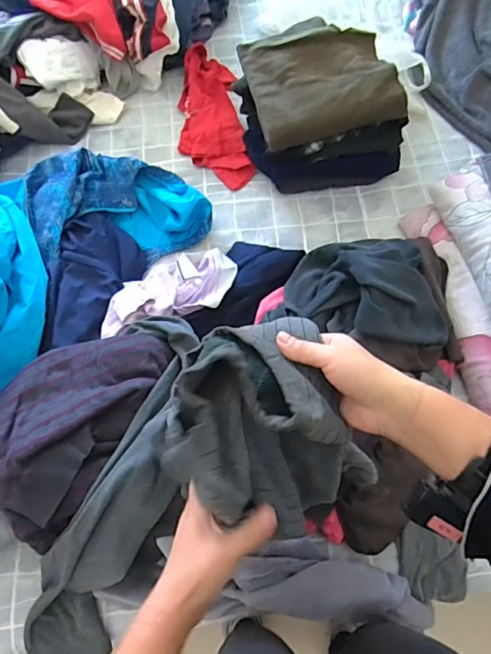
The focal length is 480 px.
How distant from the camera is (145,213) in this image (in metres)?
1.035

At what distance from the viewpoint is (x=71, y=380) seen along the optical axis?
0.753 m

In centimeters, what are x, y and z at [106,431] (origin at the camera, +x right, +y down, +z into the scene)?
(-20.8, 15.6, 70.8)

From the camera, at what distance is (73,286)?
888 millimetres

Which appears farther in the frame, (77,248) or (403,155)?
(403,155)

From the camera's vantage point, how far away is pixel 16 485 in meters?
0.658

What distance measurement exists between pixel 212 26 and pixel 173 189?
0.571 meters

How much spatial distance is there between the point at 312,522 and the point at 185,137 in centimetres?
88.2

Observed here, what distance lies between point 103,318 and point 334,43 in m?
0.722

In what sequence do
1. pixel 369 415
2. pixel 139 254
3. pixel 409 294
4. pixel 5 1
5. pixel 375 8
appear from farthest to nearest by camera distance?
pixel 375 8 > pixel 5 1 > pixel 139 254 > pixel 409 294 > pixel 369 415

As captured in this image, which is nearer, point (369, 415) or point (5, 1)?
point (369, 415)

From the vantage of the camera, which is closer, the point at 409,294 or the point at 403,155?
the point at 409,294

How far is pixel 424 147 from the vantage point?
1.163 metres

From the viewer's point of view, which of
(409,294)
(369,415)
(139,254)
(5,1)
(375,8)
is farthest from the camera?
(375,8)

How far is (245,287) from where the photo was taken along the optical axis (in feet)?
2.951

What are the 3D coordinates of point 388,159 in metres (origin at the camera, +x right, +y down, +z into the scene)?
(0.324, -0.379, 1.075)

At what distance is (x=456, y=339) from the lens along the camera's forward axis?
87.6cm

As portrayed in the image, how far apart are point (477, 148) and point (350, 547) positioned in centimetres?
96.9

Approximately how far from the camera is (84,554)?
2.200 ft

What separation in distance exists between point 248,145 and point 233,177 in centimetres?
7.7

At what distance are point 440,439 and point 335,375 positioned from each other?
0.286ft

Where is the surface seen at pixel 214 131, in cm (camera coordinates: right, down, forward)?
(-7.4, -45.9, 111.8)

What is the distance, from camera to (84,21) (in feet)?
3.506
